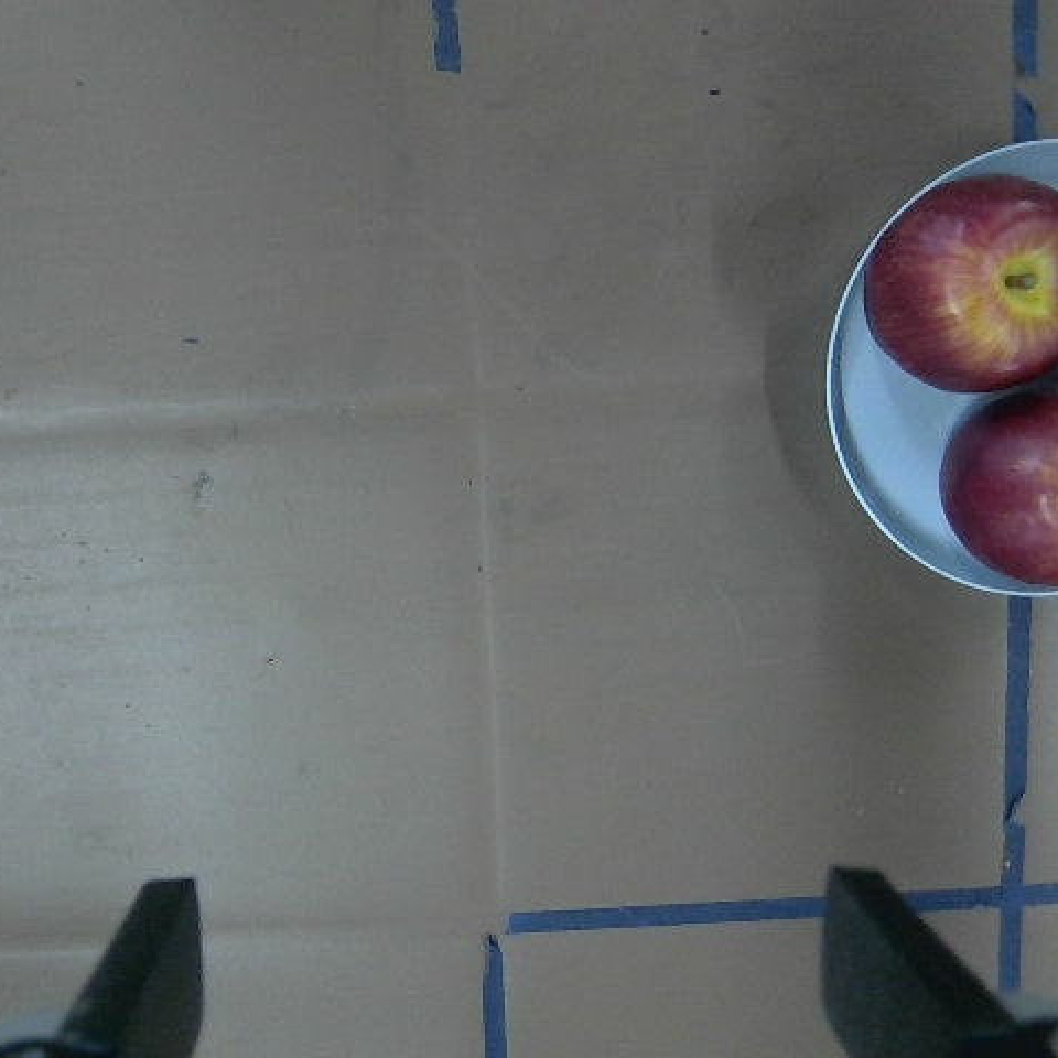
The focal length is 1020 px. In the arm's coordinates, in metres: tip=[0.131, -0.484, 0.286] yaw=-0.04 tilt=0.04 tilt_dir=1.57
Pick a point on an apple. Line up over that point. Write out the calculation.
Apple: pixel (986, 276)
Going straight down, the gripper lands at: (465, 622)
Gap right in the picture ≈ 0.183 m
Gap up in the picture ≈ 0.129 m
Picture right, in the arm's axes = (cos(yaw), sin(yaw)) = (cos(-0.04), sin(-0.04)) = (0.999, -0.040)
Picture up, in the arm's axes = (-sin(yaw), cos(yaw)) = (0.040, 0.999)
Move = gap right * picture right + gap up * picture up = 0.183 * (0.999, -0.040) + 0.129 * (0.040, 0.999) = (0.188, 0.122) m
Target = tip + move = (0.131, -0.484) + (0.188, 0.122) = (0.319, -0.362) m
Distance to move = sqrt(0.188^2 + 0.122^2) = 0.224 m
Lined up to begin with (within 0.02 m)? 0.224 >= 0.02, so no
